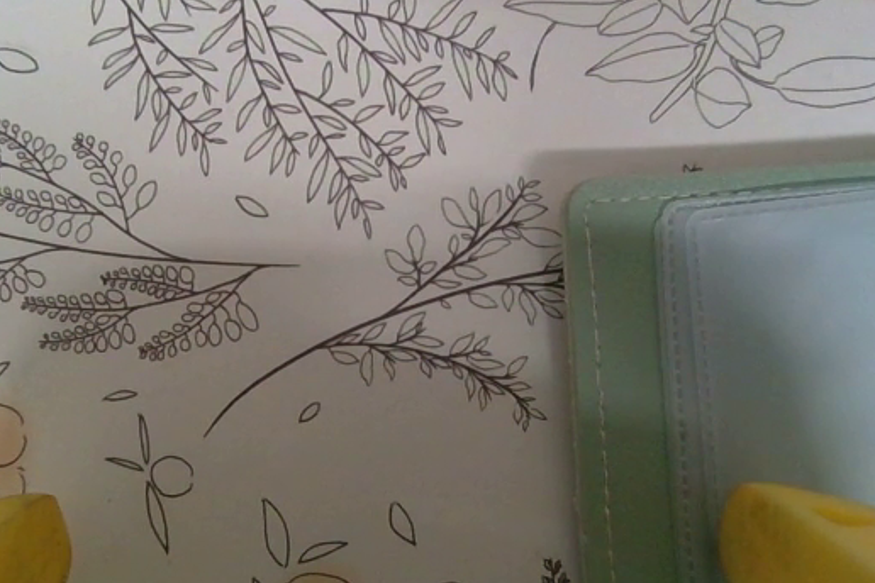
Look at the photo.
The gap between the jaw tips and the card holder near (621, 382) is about 3.9 centimetres.
